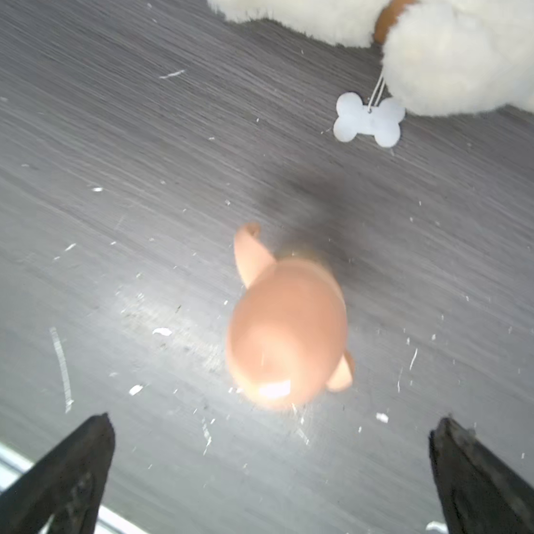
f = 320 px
from the fingertips, is the cap at [286, 337] under 90 millimeters away -> Yep.
